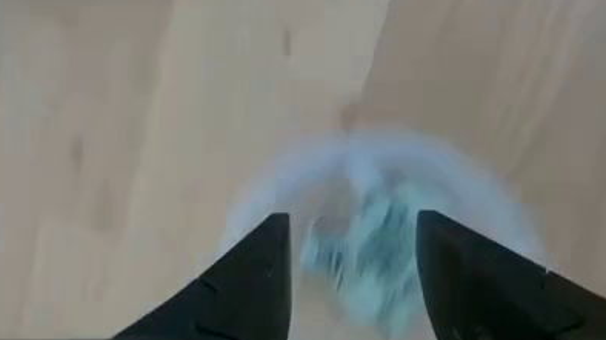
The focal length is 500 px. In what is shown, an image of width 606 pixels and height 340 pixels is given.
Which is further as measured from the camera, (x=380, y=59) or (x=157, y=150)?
(x=157, y=150)

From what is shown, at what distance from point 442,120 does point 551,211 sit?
5.5cm

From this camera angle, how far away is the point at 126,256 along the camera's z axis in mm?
243

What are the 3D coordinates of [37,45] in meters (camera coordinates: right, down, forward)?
(-0.129, -0.061, 0.238)

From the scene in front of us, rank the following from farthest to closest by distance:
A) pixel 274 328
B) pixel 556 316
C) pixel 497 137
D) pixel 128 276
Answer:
pixel 128 276
pixel 497 137
pixel 274 328
pixel 556 316

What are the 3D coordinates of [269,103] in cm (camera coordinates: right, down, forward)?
(-1.4, -2.9, 21.5)

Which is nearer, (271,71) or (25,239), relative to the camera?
(271,71)

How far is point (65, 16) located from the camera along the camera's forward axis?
0.762 feet

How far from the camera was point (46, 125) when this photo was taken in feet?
0.80

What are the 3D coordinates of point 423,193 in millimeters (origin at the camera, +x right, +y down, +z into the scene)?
(50, 9, 206)

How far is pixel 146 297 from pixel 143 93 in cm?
9.8

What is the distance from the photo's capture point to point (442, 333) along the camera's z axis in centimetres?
9.3

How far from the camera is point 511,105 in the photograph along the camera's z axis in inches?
7.57

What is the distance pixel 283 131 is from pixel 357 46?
0.05 metres

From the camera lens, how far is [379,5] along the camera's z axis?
198 millimetres

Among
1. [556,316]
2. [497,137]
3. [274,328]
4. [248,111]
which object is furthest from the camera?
[248,111]

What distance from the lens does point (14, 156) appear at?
0.821ft

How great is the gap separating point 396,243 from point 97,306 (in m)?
0.15

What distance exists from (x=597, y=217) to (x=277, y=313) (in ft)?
0.52

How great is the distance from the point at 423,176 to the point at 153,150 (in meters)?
0.12

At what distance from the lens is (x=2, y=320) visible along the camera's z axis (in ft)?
0.87

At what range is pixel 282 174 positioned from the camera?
219 millimetres

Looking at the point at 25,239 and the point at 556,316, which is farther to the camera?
the point at 25,239
